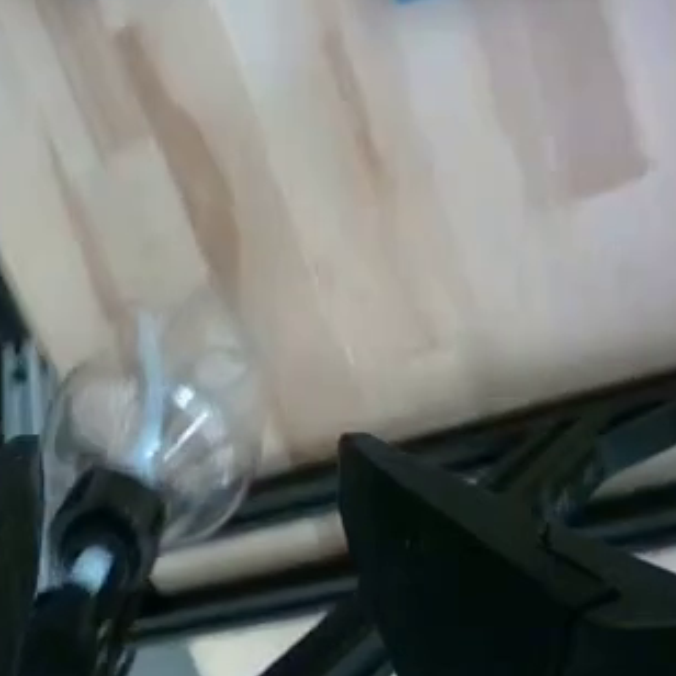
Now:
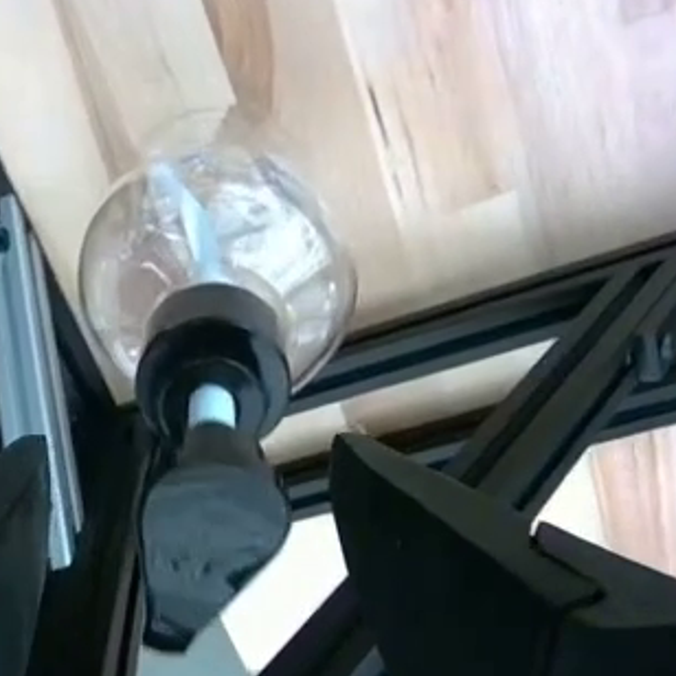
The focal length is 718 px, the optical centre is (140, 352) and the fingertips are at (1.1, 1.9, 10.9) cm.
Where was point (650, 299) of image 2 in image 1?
[558, 453]
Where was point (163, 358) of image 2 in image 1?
[68, 527]
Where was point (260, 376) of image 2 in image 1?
[134, 546]
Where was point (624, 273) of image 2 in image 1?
[543, 426]
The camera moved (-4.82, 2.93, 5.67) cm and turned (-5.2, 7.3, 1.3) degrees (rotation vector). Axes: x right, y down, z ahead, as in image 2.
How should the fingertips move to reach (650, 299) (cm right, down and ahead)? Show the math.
Same point in image 1: (558, 453)
Lens distortion: small
Corrected for the turn = (558, 453) rotated by (5.2, -7.3, -1.3) degrees = (442, 375)
Shift in x = 442 − 650 = -208 px
Pixels from centre = 442 − 140 = 302 px
Depth = (focal length × move right − pixels from centre × move ahead) / shift = (718 × (-4.82) − 302 × 5.67) / (-208) = (-3460.76 − 1712.34) / (-208) = -5173.1 / (-208) = 24.9 cm
Right of the camera ≈ 18.0 cm
Down from the camera ≈ -1.9 cm
From the fingertips = (right, down, depth) − fingertips = (18.0, -1.9, 24.9) − (1.1, 1.9, 10.9) = (16.9, -3.8, 14.0) cm
If I closed now, would that point be between the fingertips? no
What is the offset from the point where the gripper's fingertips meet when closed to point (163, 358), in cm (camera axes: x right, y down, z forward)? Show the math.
Same point in image 1: (68, 527)
Lens distortion: small
Corrected for the turn = (68, 527) rotated by (5.2, -7.3, -1.3) degrees = (-21, 465)
Shift in x = -21 − 163 = -184 px
Pixels from centre = -21 − 140 = -161 px
Depth = (focal length × move right − pixels from centre × move ahead) / shift = (718 × (-4.82) − (-161) × 5.67) / (-184) = (-3460.76 − (-912.87)) / (-184) = -2547.89 / (-184) = 13.8 cm
Right of the camera = (x − centre x) × depth / focal length = (163 − 140) × 13.8 / 718 = 0.4 cm
Down from the camera = (y − centre y) × depth / focal length = (358 − 352) × 13.8 / 718 = 0.1 cm
From the fingertips = (right, down, depth) − fingertips = (0.4, 0.1, 13.8) − (1.1, 1.9, 10.9) = (-0.7, -1.8, 2.9) cm
If I closed now, would that point be between the fingertips? no
